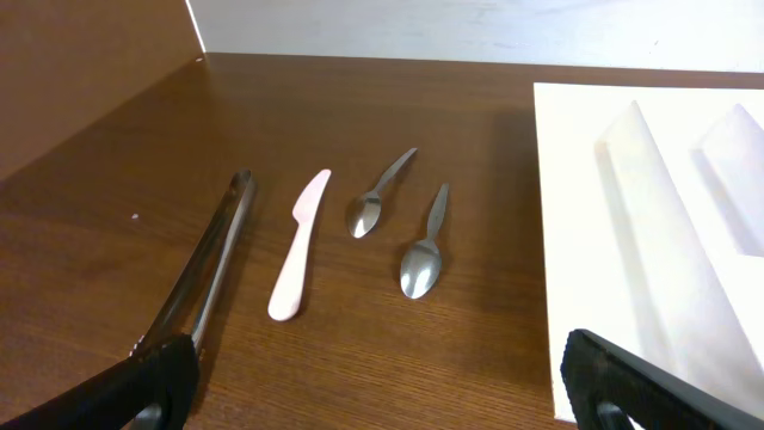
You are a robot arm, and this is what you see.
Tell me the sideways offset of the large metal spoon located at [420, 266] relative to the end effector.
A: left: 27 millimetres
B: right: 27 millimetres
Answer: B: right: 27 millimetres
need to line the fingers up with the white knife located at [288, 290], which way, left or right?
A: left
B: right
Answer: A: left
I want to know how far the white knife located at [288, 290] is from the camera.
A: 276 millimetres
B: 521 millimetres
Answer: A: 276 millimetres
How much more forward travel do the fingers need to be level with the large metal spoon located at [420, 266]?
A: 403 millimetres
B: 641 millimetres
C: 159 millimetres
D: 253 millimetres
Answer: C: 159 millimetres
